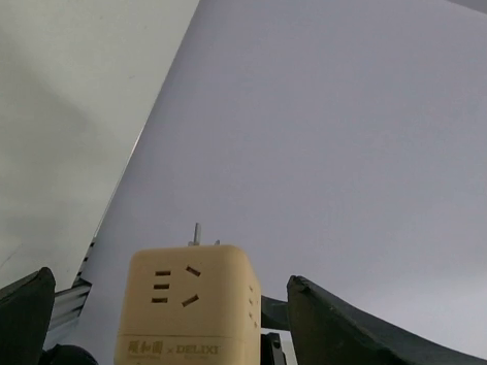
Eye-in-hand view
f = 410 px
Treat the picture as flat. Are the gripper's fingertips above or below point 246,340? Above
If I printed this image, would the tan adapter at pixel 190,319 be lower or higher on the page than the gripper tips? Lower
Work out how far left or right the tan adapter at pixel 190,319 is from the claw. Right by 0.8 cm
